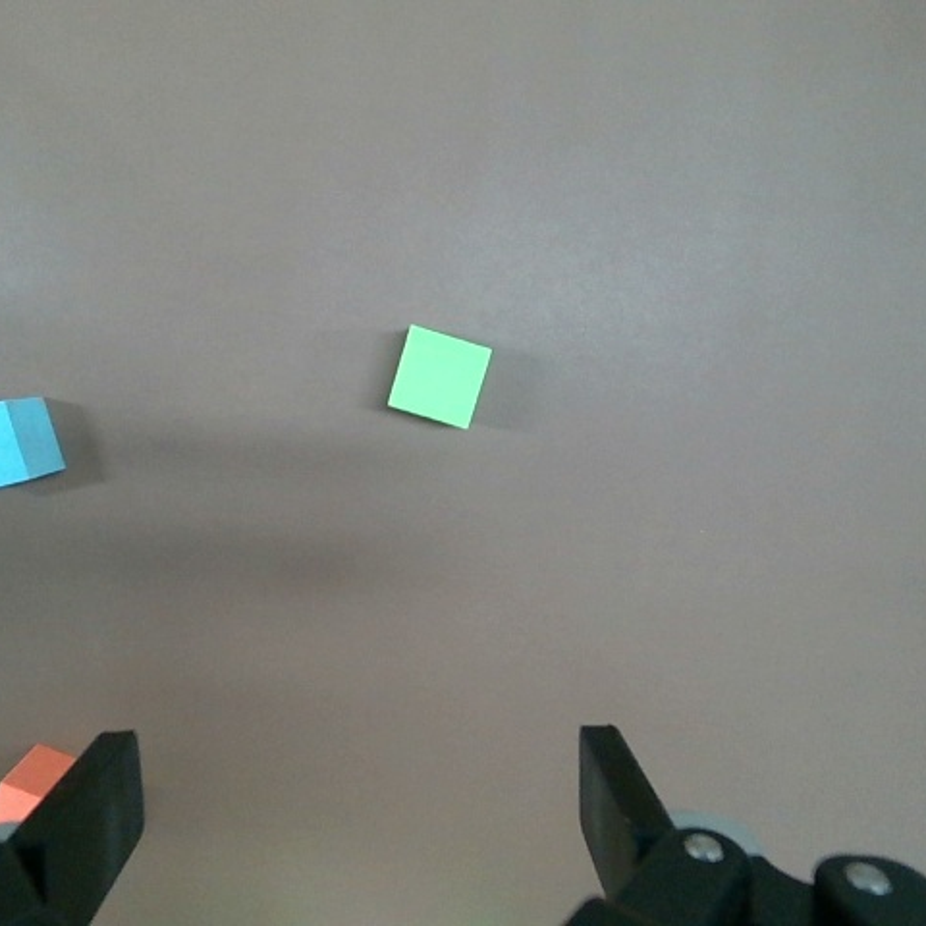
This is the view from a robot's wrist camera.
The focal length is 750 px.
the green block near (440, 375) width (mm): 62
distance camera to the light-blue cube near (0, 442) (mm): 549
